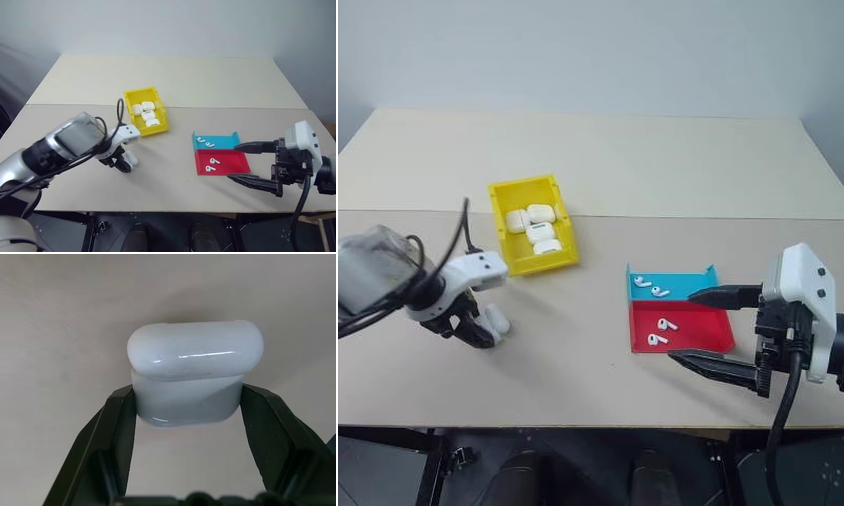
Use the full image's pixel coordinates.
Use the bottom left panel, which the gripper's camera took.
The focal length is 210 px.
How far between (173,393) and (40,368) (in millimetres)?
68

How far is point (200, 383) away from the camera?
85mm

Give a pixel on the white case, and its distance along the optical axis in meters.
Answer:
(195,377), 0.081 meters

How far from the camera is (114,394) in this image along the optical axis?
89 mm

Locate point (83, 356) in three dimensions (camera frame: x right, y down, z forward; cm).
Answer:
(-4.0, -1.2, 9.8)

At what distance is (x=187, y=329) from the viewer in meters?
0.08

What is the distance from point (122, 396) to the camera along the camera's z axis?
0.276 ft

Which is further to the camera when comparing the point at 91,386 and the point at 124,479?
the point at 91,386

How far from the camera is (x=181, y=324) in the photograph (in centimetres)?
8.1

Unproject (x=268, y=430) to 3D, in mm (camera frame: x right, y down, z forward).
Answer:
(35, 17, 72)

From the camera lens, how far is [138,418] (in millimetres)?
108

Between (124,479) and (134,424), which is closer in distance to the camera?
(124,479)

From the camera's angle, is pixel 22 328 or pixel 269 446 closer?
pixel 269 446

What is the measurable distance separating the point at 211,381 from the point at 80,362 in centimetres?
6.1

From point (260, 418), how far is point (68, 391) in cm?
8.9

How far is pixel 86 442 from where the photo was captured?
0.210ft

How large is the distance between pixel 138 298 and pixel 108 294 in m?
0.01

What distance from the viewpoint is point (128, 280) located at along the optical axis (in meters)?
0.09
